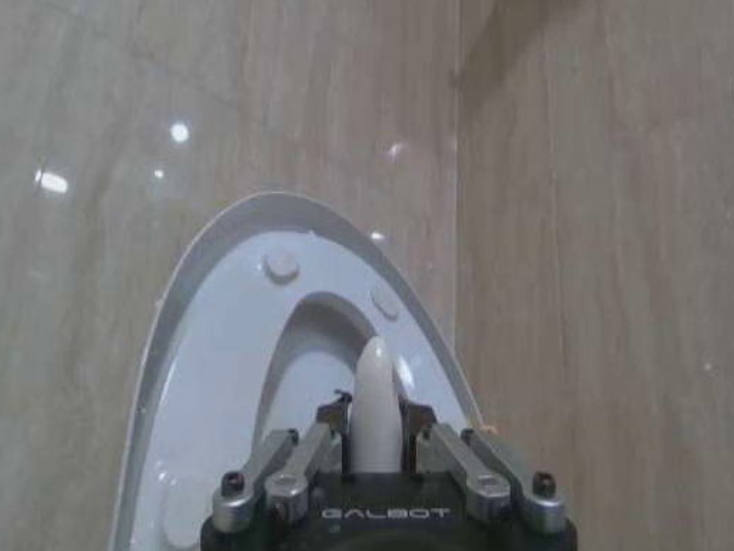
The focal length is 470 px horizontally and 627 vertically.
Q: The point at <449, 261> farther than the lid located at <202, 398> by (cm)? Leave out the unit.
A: 67.8
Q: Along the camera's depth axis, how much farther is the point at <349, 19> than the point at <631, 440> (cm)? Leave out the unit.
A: 33.4
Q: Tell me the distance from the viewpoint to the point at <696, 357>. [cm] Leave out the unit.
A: 63.5
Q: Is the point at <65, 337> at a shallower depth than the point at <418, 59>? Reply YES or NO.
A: YES
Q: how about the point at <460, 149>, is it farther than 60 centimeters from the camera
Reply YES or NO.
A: YES
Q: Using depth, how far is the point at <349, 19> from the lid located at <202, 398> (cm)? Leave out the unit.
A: 82.0
